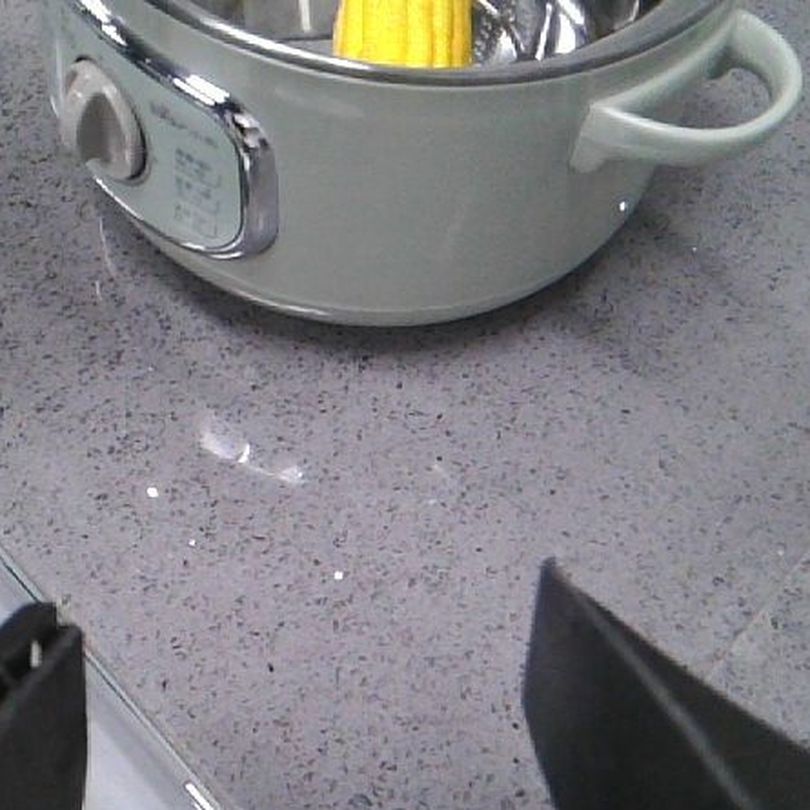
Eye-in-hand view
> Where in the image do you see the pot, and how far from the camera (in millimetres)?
435,182, 274 mm
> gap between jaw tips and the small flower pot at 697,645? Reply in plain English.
I don't see a small flower pot.
